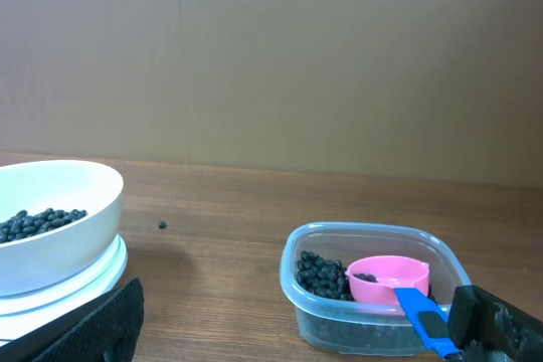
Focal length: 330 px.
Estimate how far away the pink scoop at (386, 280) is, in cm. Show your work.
True size: about 7.2 cm
Endpoints: (349, 280), (427, 280)
Apparent size = 427 - 349 = 78 px
Depth = focal length * true size / apparent size = 330 * 7.2 / 78 = 30.5 cm
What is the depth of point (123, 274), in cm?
35.7
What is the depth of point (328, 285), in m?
0.305
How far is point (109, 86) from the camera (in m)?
0.582
